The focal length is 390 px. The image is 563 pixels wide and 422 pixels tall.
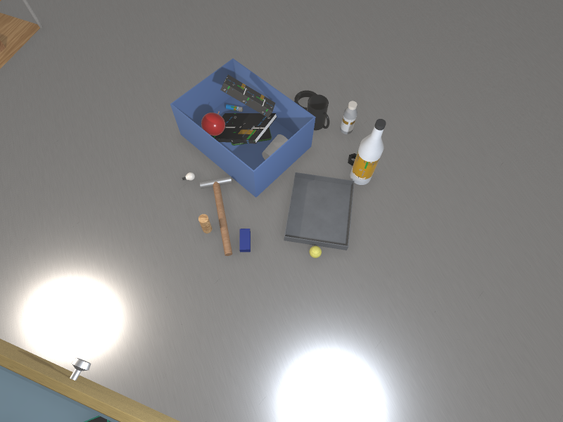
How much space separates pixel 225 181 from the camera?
1.367m

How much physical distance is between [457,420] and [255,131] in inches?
41.76

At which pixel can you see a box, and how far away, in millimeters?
(248, 96), 1329 millimeters

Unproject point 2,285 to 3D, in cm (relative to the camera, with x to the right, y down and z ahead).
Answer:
(-87.3, 23.2, 121.4)

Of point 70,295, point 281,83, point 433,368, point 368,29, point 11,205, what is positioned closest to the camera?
point 433,368

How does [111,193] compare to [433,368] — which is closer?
[433,368]

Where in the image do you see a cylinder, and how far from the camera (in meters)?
(205, 223), 1.233 meters

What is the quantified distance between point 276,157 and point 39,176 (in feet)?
2.822

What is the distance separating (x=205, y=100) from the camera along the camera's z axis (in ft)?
4.771

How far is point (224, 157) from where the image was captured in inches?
51.65

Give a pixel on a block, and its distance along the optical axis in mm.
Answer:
(244,240), 1267 mm

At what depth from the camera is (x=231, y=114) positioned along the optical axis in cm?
148.8

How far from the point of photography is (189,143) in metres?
1.465

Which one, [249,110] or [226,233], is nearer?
[226,233]

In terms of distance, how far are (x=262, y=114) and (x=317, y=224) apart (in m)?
0.436

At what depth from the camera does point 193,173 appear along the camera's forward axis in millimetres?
1380

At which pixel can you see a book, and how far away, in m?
(244, 127), 1.383 m

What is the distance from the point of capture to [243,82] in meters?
1.486

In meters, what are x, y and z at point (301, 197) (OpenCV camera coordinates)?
(0.071, -0.046, 1.366)

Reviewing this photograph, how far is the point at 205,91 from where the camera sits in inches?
56.02

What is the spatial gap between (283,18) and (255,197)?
0.938 m
